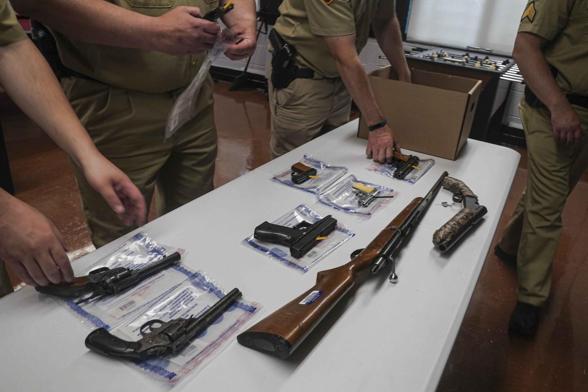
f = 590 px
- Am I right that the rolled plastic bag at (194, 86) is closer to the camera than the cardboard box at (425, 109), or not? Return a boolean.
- True
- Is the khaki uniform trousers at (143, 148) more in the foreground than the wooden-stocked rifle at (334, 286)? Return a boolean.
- False
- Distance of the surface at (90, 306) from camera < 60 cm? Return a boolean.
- False
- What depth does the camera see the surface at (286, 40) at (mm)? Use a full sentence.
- The surface at (286, 40) appears at a camera distance of 2264 mm.
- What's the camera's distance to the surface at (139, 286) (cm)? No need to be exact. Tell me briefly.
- The surface at (139, 286) is at a depth of 128 cm.
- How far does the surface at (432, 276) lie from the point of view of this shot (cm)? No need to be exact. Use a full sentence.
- Relative to the camera, the surface at (432, 276) sits at a depth of 137 cm.
